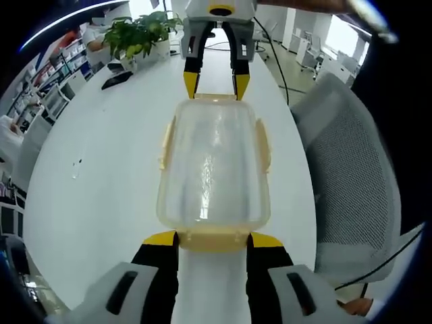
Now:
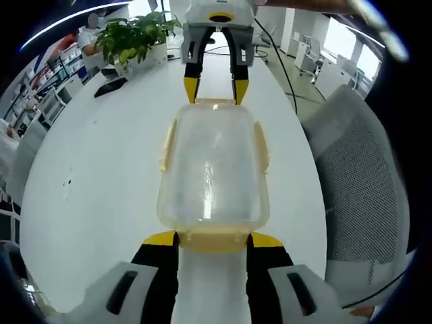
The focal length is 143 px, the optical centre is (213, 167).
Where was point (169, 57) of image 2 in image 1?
[171, 52]
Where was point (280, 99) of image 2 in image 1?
[273, 91]
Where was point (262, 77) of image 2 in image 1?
[258, 71]
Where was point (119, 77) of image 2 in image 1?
[125, 71]
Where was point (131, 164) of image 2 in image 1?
[138, 144]
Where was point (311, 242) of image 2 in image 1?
[298, 216]
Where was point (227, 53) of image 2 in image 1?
[228, 49]
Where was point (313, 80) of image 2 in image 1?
[314, 76]
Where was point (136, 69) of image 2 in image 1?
[141, 64]
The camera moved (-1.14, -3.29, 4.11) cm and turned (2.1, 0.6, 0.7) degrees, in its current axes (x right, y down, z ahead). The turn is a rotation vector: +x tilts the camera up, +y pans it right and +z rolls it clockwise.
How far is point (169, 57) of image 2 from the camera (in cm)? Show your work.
Same point in image 1: (171, 52)
Lens distortion: too large to triangulate
Estimated depth ≈ 54.3 cm
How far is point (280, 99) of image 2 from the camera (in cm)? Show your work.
Same point in image 1: (273, 91)
Lens distortion: too large to triangulate
Estimated depth ≈ 35.9 cm
